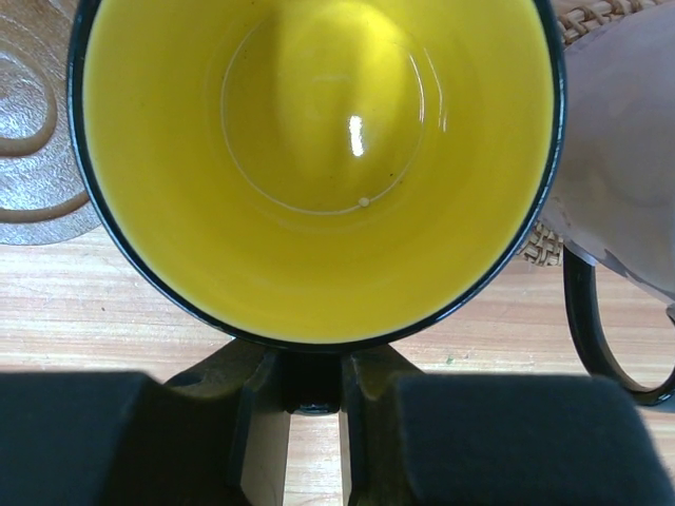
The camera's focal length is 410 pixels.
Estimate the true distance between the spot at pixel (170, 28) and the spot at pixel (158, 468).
9.1 centimeters

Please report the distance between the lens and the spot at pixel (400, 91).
13.7 centimeters

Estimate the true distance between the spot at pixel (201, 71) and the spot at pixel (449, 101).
7.1 centimeters

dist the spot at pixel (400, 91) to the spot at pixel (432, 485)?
13.0 centimeters

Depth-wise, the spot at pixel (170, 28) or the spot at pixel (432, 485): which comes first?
The spot at pixel (432, 485)

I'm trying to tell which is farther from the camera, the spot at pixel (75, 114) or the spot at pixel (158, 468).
The spot at pixel (75, 114)

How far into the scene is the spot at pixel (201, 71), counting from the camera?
11.4 centimeters

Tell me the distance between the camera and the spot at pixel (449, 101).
11.7 centimeters

